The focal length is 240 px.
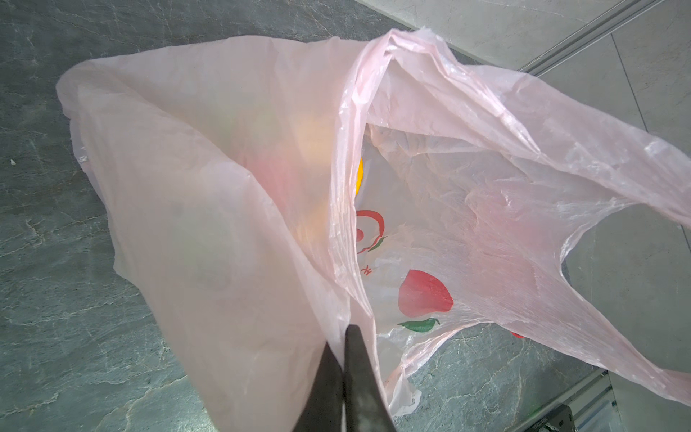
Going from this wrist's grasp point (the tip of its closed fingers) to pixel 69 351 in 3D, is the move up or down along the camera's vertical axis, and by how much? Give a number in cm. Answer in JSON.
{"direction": "down", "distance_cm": 6.1}

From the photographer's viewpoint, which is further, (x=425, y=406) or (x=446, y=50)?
(x=425, y=406)

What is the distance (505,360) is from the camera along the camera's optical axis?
42.4 cm

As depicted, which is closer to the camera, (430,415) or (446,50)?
(446,50)

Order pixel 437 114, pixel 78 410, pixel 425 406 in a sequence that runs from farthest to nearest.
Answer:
1. pixel 425 406
2. pixel 78 410
3. pixel 437 114

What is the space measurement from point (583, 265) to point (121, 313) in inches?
35.52

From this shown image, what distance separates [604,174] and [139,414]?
1.194 ft

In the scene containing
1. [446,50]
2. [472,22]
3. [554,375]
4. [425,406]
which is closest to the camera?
[446,50]

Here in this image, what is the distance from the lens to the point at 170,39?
0.283 metres

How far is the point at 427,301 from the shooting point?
244mm

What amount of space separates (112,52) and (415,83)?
0.323 meters

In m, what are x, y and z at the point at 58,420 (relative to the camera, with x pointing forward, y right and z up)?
(0.186, -0.220, -0.155)

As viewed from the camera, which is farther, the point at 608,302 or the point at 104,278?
the point at 608,302

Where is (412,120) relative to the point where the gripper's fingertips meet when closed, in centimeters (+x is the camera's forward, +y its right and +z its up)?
(4.3, 3.9, 9.5)

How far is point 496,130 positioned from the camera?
0.123 metres

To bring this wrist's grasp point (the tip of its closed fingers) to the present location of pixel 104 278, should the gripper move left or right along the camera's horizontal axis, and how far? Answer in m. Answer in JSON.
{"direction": "left", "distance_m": 0.212}

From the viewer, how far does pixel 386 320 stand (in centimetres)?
25.2

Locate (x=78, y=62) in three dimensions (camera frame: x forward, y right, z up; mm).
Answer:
(237, -263, 131)

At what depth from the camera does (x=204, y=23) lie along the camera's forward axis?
305 mm

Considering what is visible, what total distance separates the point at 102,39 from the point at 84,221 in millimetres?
179

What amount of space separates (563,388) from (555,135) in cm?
61.8

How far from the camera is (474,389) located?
379 mm

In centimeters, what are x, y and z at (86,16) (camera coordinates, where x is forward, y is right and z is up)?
(24.9, -26.8, 18.2)

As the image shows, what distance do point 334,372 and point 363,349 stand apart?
0.011 meters

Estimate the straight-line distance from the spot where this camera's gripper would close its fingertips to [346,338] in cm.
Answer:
1.6

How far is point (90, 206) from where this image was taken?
0.719ft

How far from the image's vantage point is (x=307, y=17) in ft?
1.263
